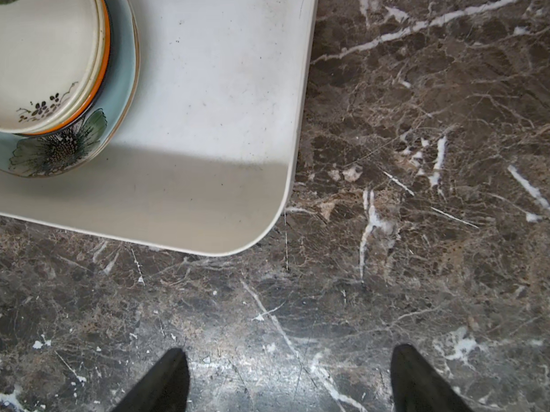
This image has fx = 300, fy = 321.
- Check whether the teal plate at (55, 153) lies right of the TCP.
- no
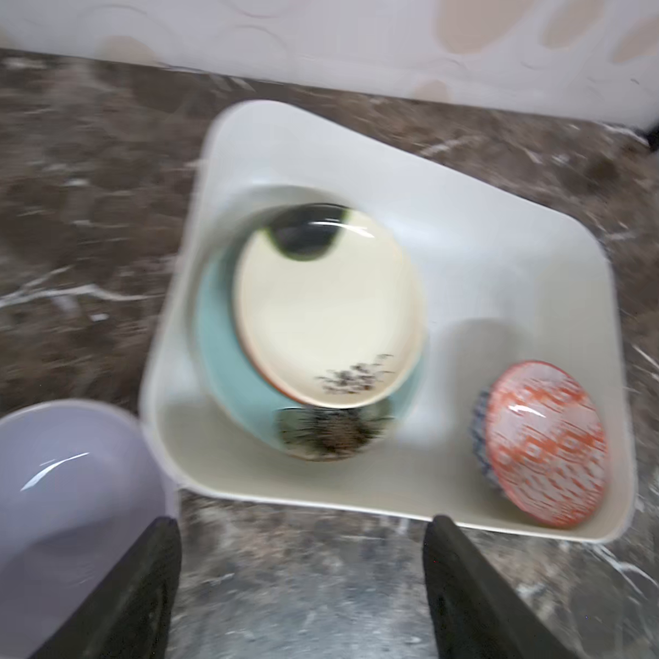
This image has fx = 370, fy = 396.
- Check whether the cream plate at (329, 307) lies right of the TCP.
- yes
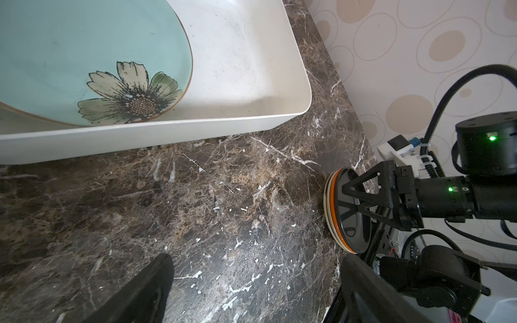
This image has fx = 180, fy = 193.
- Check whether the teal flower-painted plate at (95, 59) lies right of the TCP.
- no
